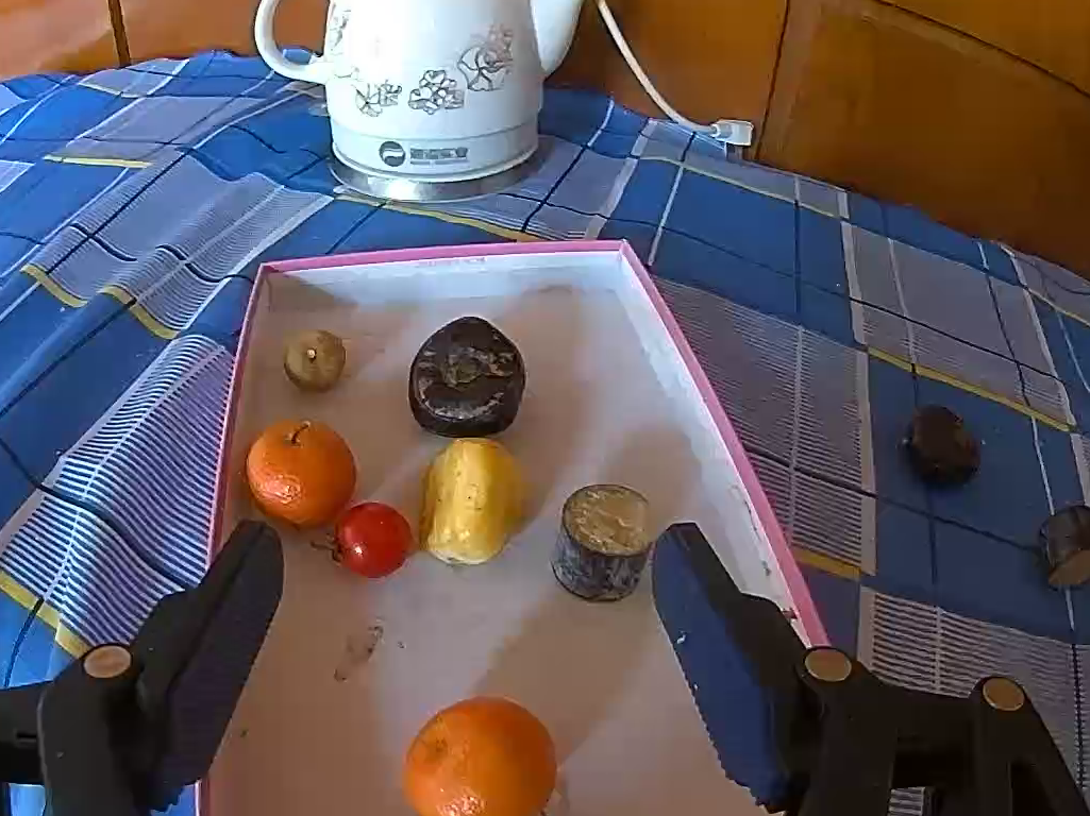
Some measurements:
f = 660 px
[request] Picture a shutter sliding down over the image from the top. Which gets covered first: the dark round fruit at 468,376 or the yellow fruit at 471,500?
A) the yellow fruit B) the dark round fruit
[reply] B) the dark round fruit
[request] To move the red tomato at 372,538 to the centre of the picture, should it be slid right or left?
A) right B) left
[reply] A) right
[request] For someone facing the lens head-on, which arm, left or right, would have to reach across their body to touch the small brown fruit at 314,357?
A) left B) right
[reply] A) left
[request] One statement says the red tomato at 372,538 is right of the image centre; another says it is left. Which should be accepted, the first or the second?
A) the second B) the first
[reply] A) the second
[request] Measured horizontally, which side edge of the photo is a longer distance from the small brown fruit at 314,357: right or left?
A) left B) right
[reply] B) right
